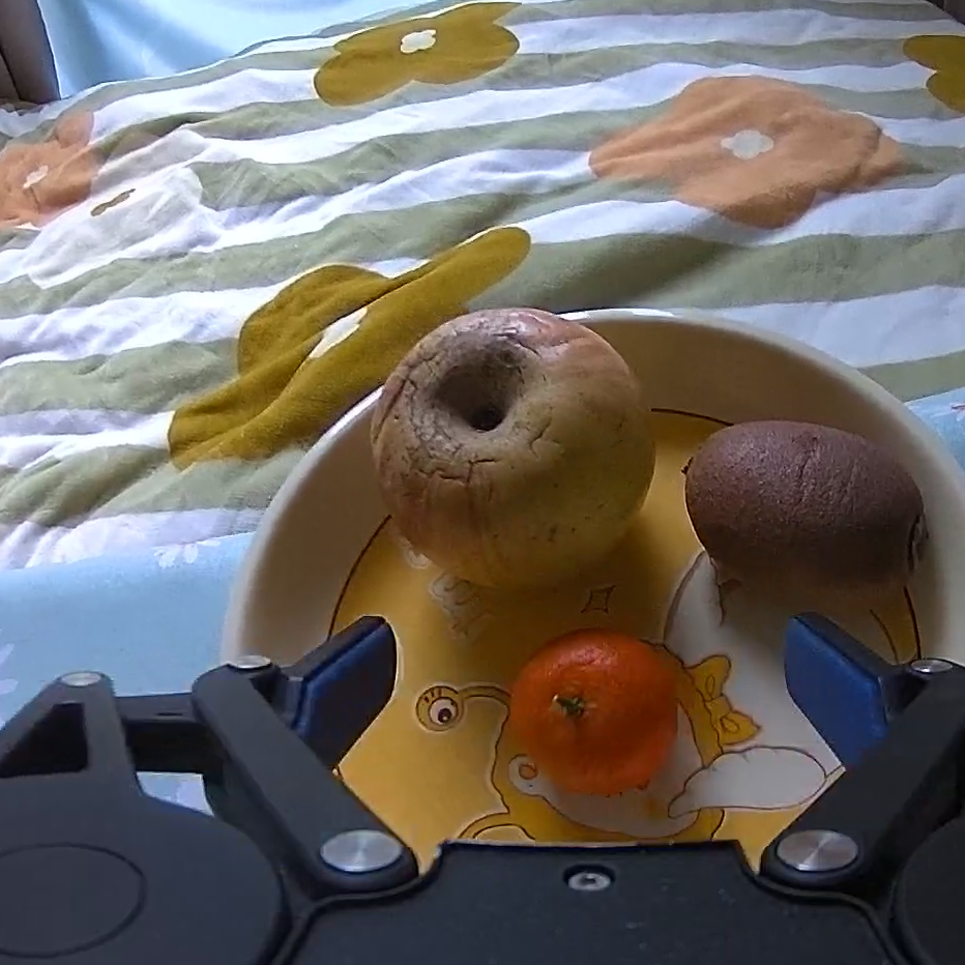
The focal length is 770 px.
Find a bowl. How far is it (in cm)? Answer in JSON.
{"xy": [437, 766], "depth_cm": 18.4}
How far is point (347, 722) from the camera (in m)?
0.12
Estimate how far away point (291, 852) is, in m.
0.06
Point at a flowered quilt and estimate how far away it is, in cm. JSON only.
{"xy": [81, 327], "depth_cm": 62.8}
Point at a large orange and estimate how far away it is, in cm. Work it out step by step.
Pixel: (592, 705)
Endpoints: (509, 711), (676, 711)
Size in the image = 676 - 509 = 167 px
True size ≈ 3.8 cm
Depth = focal length * true size / size in the image = 770 * 3.8 / 167 = 17.5 cm
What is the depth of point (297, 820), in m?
0.07
